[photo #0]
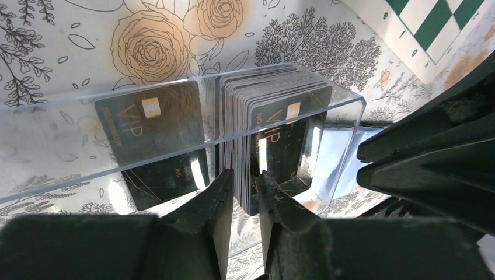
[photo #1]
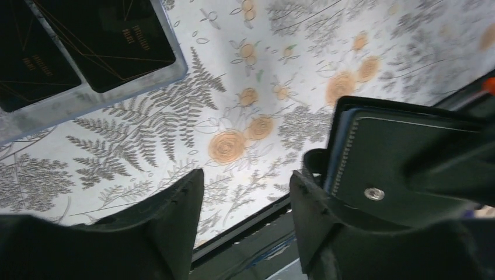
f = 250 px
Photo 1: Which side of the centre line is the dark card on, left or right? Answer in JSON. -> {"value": "left"}
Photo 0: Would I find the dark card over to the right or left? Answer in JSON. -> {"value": "left"}
